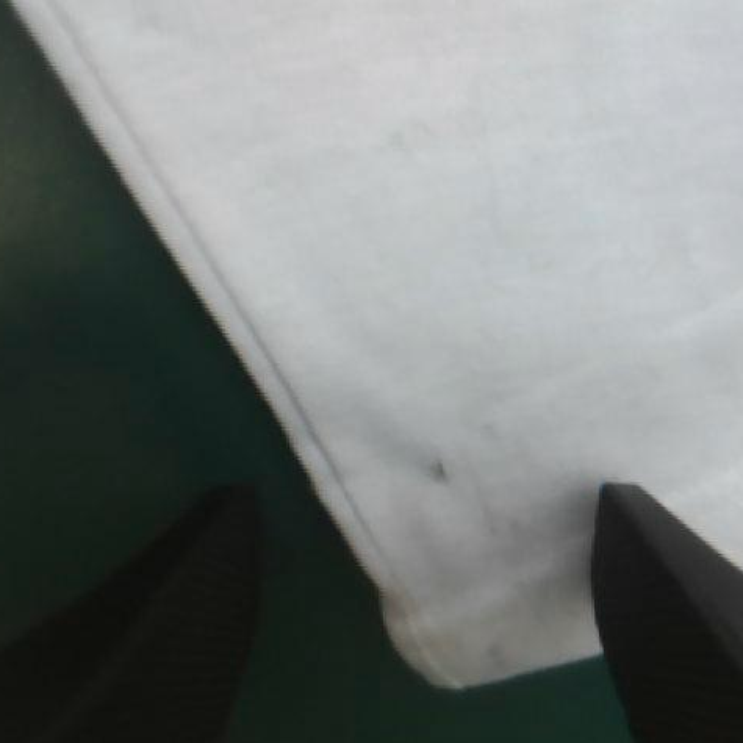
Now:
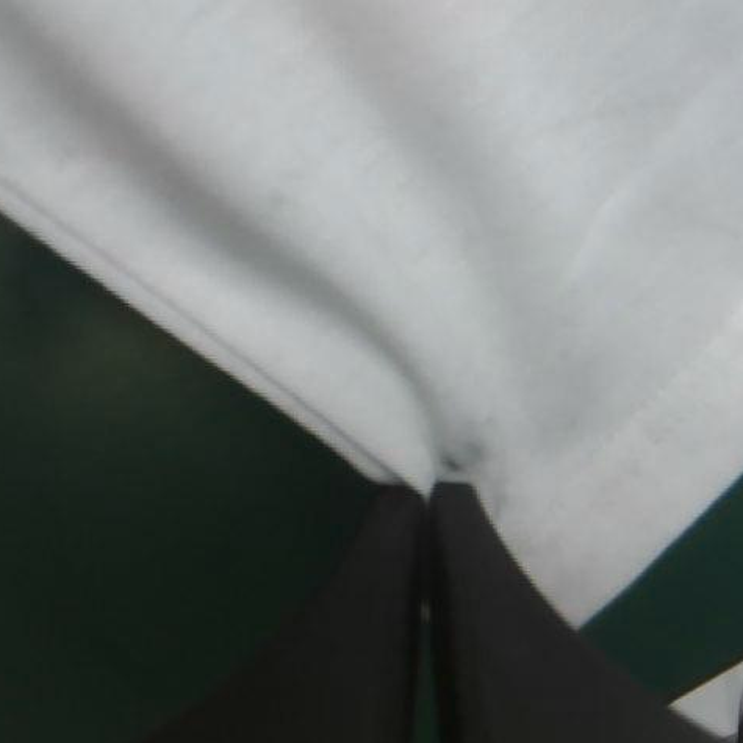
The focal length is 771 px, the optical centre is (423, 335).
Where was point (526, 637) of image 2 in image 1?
on the gripper
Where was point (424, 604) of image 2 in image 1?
on the gripper
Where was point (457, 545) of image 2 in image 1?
on the gripper
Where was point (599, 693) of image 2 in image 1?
on the gripper
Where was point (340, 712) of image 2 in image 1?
on the gripper
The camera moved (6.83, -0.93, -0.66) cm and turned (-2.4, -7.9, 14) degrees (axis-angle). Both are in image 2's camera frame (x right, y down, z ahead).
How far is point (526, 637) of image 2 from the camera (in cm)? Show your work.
Match in image 1: it moves with the camera, so can't triangulate
Depth ≈ 7.6 cm
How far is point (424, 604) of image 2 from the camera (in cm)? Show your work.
Match in image 1: it moves with the camera, so can't triangulate
Depth ≈ 10.8 cm
